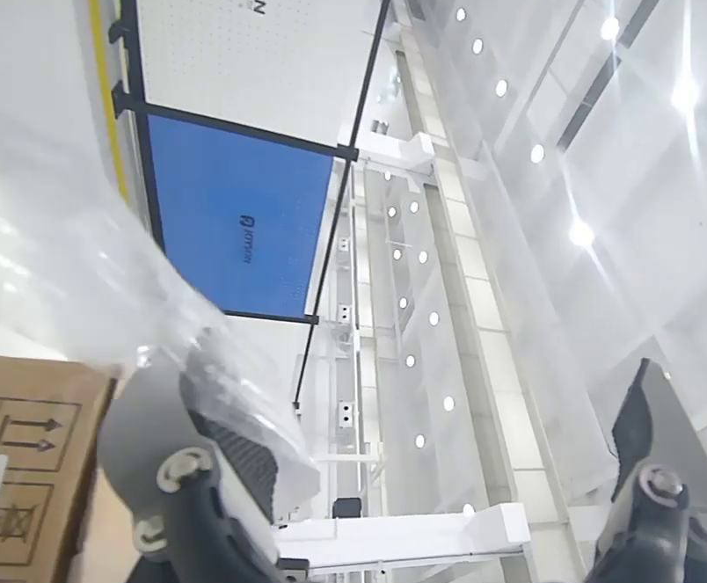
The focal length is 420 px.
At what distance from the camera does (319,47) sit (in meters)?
2.18

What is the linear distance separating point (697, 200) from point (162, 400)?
5.55 metres

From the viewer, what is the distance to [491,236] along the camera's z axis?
7.01 m

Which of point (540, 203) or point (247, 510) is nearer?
point (247, 510)

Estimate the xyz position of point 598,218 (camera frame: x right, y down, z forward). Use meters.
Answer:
(3.216, -1.001, 5.237)

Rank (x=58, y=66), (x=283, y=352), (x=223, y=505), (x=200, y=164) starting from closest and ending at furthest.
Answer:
(x=223, y=505) < (x=58, y=66) < (x=200, y=164) < (x=283, y=352)

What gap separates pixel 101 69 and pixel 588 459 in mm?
5823

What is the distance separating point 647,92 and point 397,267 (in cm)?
492.2

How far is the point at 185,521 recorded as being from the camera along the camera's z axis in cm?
7.3

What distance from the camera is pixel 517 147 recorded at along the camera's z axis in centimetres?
675.8

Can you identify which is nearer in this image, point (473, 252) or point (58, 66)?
point (58, 66)

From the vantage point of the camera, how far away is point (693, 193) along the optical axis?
4121mm

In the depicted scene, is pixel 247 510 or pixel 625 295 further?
pixel 625 295

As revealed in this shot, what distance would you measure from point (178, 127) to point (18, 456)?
2.57 meters

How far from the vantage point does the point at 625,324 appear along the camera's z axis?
4659mm

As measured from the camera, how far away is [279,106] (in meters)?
2.38

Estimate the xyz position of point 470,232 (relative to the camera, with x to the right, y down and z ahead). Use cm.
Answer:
(199.9, -102.5, 717.8)

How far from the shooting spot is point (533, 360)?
5.87 m

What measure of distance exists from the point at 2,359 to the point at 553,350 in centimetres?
615.7

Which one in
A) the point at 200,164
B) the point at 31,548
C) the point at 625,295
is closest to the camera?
the point at 31,548

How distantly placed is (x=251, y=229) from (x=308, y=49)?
1.15 meters

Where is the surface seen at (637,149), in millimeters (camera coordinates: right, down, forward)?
(3424, -1764, 4770)

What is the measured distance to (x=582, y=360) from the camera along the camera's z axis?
5.22 metres
